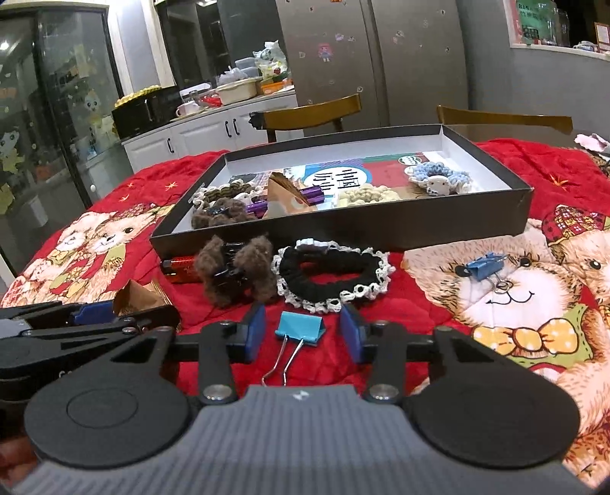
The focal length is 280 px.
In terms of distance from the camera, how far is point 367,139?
36.3 cm

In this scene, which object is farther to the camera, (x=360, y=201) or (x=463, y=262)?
(x=360, y=201)

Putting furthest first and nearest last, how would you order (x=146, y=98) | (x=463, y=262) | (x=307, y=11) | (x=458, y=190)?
(x=146, y=98) → (x=307, y=11) → (x=458, y=190) → (x=463, y=262)

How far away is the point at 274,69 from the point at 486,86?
4.420 feet

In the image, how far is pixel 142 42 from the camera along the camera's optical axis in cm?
164.7

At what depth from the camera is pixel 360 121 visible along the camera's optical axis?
4.400ft

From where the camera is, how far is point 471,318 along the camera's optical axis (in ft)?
0.477

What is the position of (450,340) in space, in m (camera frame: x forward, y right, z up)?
(0.078, 0.047, -0.031)

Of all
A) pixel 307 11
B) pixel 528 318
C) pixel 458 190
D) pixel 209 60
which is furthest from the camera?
pixel 209 60

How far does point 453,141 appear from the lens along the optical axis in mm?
316

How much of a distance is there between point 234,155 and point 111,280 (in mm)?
244

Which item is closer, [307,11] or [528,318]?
[528,318]

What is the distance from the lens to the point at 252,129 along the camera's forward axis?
1.730m

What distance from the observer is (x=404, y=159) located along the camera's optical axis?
33.7 centimetres

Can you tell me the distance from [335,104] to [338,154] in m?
0.773

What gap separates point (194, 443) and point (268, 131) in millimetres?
1235

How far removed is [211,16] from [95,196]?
167.0 cm

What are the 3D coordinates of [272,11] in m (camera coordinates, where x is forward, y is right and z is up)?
(1.596, -0.220, 1.718)

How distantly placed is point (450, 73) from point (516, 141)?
1.184 metres

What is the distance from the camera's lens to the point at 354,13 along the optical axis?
1022 mm

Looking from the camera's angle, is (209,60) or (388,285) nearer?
(388,285)

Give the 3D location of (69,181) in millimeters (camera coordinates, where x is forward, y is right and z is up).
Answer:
(1414, -1568, 405)

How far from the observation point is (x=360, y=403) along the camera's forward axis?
5.3cm
